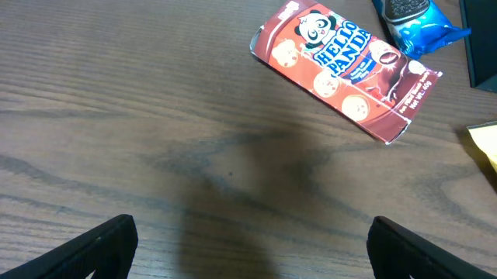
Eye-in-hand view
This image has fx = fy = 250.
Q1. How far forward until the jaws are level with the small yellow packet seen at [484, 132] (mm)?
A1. 121 millimetres

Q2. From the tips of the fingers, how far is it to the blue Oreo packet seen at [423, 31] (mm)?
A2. 242 millimetres

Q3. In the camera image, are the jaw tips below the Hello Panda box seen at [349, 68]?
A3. Yes

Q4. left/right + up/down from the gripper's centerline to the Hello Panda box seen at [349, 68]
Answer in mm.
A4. Right by 79 millimetres / up by 36 millimetres

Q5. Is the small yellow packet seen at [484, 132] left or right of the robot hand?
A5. Right

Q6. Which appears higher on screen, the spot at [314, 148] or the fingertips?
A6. The spot at [314, 148]

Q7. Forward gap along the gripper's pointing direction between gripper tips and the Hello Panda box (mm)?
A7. 133 millimetres

